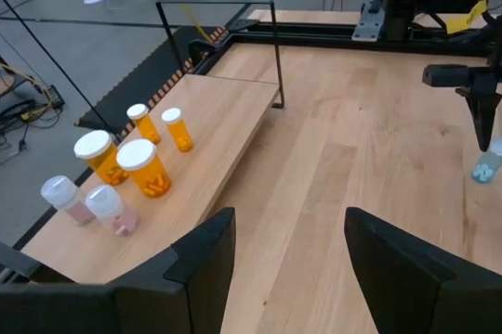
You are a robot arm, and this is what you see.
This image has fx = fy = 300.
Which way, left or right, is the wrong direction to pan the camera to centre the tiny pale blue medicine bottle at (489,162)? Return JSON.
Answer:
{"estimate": "left"}
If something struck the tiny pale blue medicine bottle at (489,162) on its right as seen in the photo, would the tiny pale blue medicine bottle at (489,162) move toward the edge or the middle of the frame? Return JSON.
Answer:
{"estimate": "the middle"}
